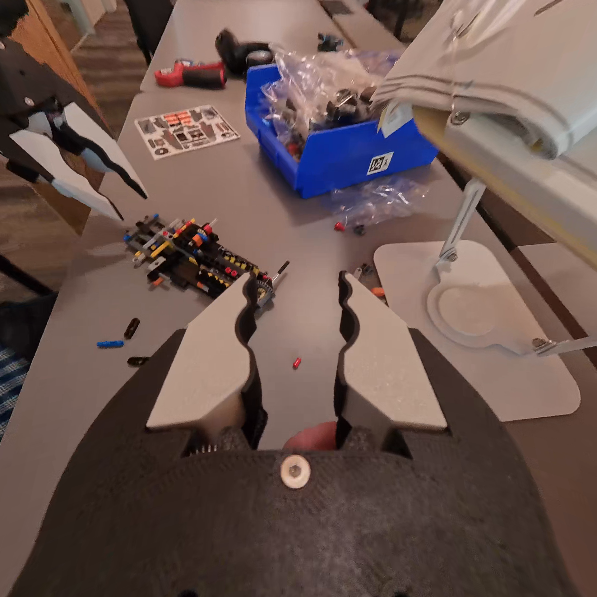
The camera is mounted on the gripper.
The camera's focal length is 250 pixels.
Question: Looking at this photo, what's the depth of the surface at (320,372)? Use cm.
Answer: about 25.7 cm

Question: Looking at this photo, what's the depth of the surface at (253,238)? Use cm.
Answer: about 34.8 cm

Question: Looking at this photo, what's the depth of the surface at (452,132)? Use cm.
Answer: about 18.0 cm

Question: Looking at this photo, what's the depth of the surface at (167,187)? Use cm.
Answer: about 39.5 cm

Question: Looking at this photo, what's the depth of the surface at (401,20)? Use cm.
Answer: about 302.9 cm

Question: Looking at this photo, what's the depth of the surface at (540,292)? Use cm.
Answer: about 32.0 cm

